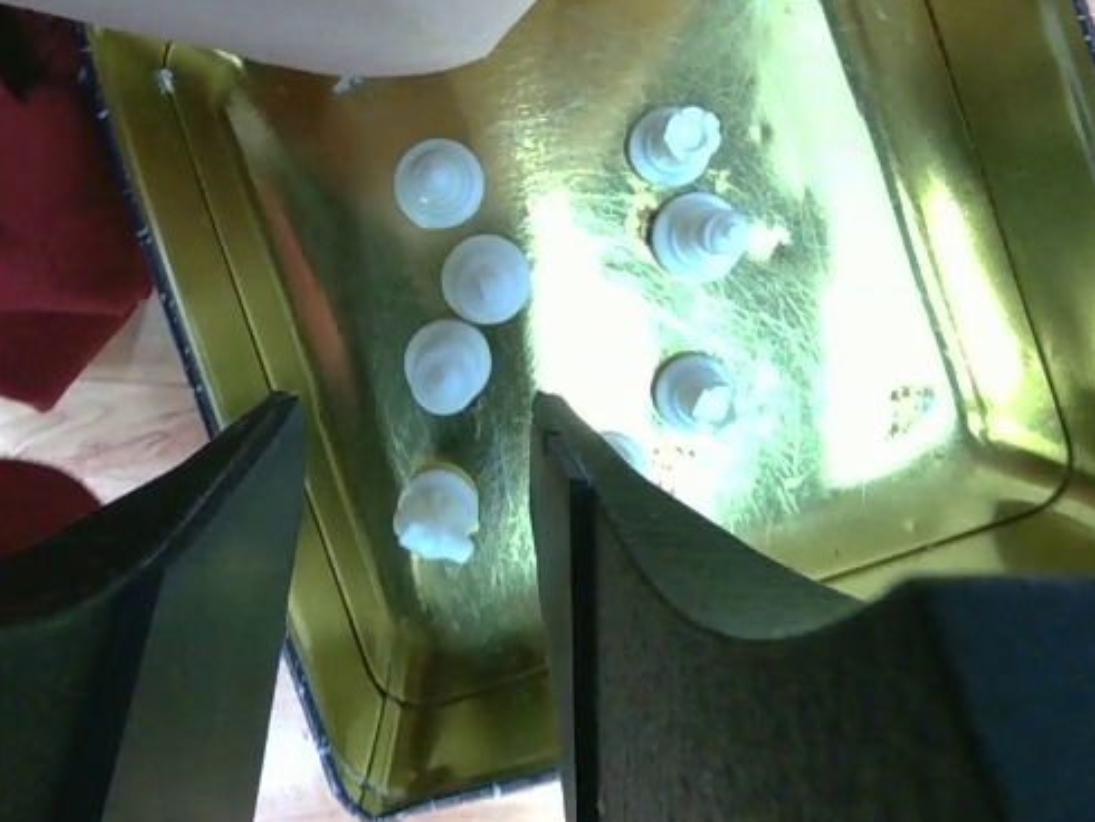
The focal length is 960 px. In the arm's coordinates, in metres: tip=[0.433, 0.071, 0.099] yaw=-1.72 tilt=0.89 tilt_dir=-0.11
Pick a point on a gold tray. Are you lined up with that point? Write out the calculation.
Gold tray: at (973, 432)
Where the gripper would land if lowered vertically: (438, 389)
Gap right in the picture ~ 0.121 m
Gap up in the picture ~ -0.009 m
Picture right, in the arm's axes = (cos(yaw), sin(yaw)) = (cos(-1.72), sin(-1.72)) = (-0.149, -0.989)
Picture up, in the arm's axes = (-sin(yaw), cos(yaw)) = (0.989, -0.149)
Move = gap right * picture right + gap up * picture up = 0.121 * (-0.149, -0.989) + (-0.009) * (0.989, -0.149) = (-0.027, -0.118) m
Goal = tip + move = (0.433, 0.071) + (-0.027, -0.118) = (0.406, -0.047) m
Distance to move = sqrt((-0.027)**2 + (-0.118)**2) = 0.121 m
Lined up (within 0.02 m)? 0.121 >= 0.02, so no
